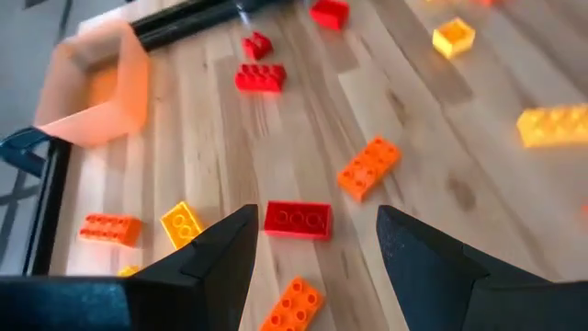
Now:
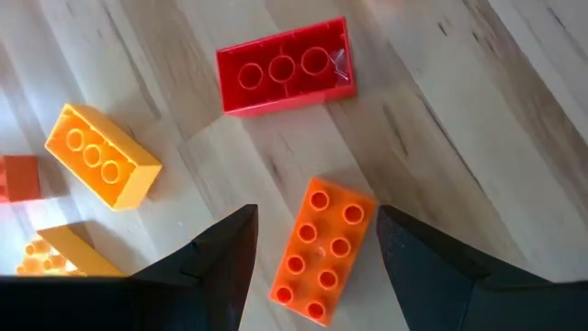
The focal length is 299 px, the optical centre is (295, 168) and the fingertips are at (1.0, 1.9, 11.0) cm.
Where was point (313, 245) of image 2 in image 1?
[287, 311]
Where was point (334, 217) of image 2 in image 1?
[301, 298]
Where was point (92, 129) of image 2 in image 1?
[190, 217]
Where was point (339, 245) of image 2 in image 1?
[300, 314]
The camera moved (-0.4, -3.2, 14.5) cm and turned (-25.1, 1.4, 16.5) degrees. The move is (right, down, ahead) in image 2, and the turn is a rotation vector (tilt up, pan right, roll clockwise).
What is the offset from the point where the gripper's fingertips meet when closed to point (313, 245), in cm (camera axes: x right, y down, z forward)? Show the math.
Match in image 1: (287, 311)
Lens distortion: small
Corrected for the turn = (287, 311) rotated by (25.1, -1.4, -16.5) degrees = (300, 170)
Shift in y = 170 - 245 = -75 px
Pixels from centre = 170 - 168 = 2 px
Depth = (focal length * move down - pixels from centre * move ahead) / shift = (299 * (-3.2) - 2 * 14.5) / (-75) = (-956.8 - 29) / (-75) = -985.8 / (-75) = 13.1 cm
Right of the camera = (x - centre x) * depth / focal length = (313 - 295) * 13.1 / 299 = 0.8 cm
Down from the camera = (y - centre y) * depth / focal length = (245 - 168) * 13.1 / 299 = 3.4 cm
Offset = (right, down, depth) - fingertips = (0.8, 3.4, 13.1) - (1.0, 1.9, 11.0) = (-0.2, 1.5, 2.1) cm
If I closed now, would that point be between the fingertips? no
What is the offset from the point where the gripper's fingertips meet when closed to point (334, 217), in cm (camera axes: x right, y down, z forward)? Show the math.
Match in image 1: (301, 298)
Lens distortion: small
Corrected for the turn = (301, 298) rotated by (25.1, -1.4, -16.5) degrees = (309, 156)
Shift in y = 156 - 217 = -61 px
Pixels from centre = 156 - 168 = -12 px
Depth = (focal length * move down - pixels from centre * move ahead) / shift = (299 * (-3.2) - (-12) * 14.5) / (-61) = (-956.8 - (-174)) / (-61) = -782.8 / (-61) = 12.8 cm
Right of the camera = (x - centre x) * depth / focal length = (334 - 295) * 12.8 / 299 = 1.7 cm
Down from the camera = (y - centre y) * depth / focal length = (217 - 168) * 12.8 / 299 = 2.1 cm
Offset = (right, down, depth) - fingertips = (1.7, 2.1, 12.8) - (1.0, 1.9, 11.0) = (0.7, 0.2, 1.8) cm
If I closed now, would that point be between the fingertips? no
